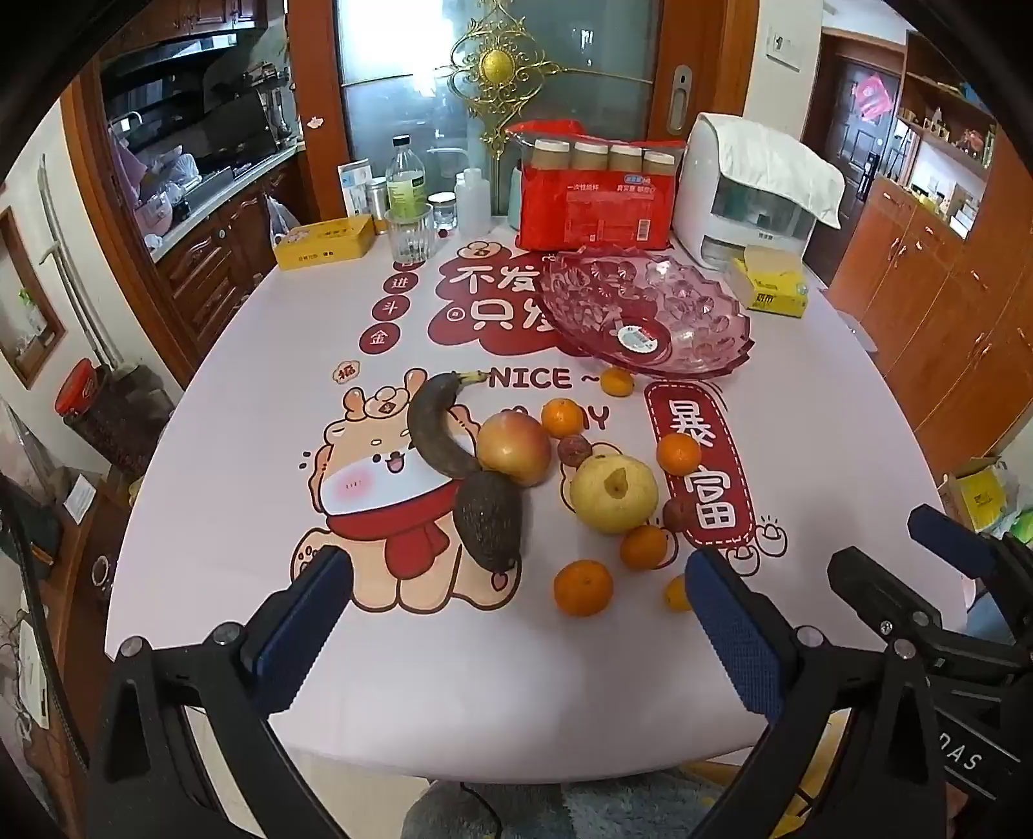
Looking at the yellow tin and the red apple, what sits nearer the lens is the red apple.
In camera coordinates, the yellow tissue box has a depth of 51.8 centimeters.
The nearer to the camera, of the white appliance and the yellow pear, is the yellow pear.
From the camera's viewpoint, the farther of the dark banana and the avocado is the dark banana.
